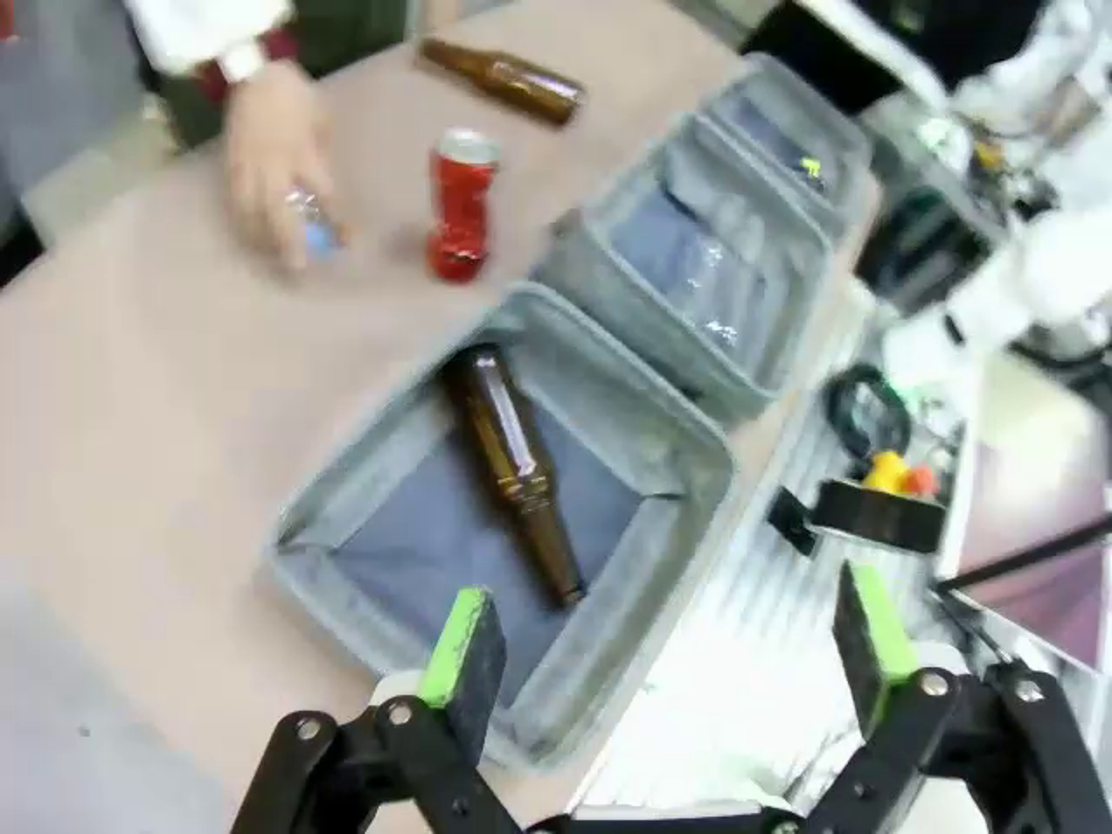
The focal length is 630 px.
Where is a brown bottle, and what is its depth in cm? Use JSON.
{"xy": [508, 77], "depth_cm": 61.5}
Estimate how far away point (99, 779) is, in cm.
28.3
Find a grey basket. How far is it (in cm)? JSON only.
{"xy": [376, 546], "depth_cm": 41.2}
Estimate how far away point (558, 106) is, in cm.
63.4
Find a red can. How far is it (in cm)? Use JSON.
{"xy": [464, 157], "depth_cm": 42.9}
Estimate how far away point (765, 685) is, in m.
0.644
